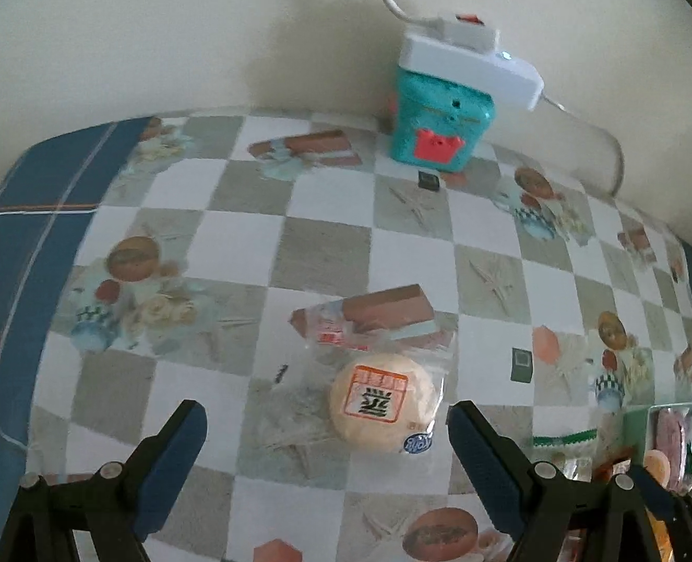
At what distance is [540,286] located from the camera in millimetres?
238

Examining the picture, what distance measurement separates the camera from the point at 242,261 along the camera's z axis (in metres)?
0.22

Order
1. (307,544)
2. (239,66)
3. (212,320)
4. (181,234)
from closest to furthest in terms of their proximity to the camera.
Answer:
(307,544), (212,320), (181,234), (239,66)

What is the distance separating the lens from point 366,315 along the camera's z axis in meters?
0.21

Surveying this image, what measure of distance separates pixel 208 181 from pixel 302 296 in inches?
5.43

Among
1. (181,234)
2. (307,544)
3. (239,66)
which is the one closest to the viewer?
(307,544)

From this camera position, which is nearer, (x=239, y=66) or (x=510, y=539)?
(x=510, y=539)

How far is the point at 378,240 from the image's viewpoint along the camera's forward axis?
0.24 m

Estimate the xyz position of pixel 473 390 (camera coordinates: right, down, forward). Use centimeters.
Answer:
(8.6, 7.1, 19.3)

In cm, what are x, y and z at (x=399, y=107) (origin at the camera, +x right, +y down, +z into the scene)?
(4.6, -14.5, 23.5)

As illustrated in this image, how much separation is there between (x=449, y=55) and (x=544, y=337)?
0.23 metres

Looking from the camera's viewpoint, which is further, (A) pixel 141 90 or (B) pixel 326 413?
(A) pixel 141 90

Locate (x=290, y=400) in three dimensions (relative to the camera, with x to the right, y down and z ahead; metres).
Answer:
(-0.033, 0.071, 0.179)

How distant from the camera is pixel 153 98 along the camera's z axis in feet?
0.91

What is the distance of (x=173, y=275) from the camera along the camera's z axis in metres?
0.21

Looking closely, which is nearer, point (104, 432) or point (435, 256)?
point (104, 432)

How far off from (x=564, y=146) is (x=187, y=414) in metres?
0.43

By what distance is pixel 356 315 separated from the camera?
0.21 m

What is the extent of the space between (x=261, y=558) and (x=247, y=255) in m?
0.20

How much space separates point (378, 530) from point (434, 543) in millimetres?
40

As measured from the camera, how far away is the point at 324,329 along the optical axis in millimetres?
202

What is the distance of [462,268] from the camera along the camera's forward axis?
9.23 inches

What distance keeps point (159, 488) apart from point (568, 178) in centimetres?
45.4
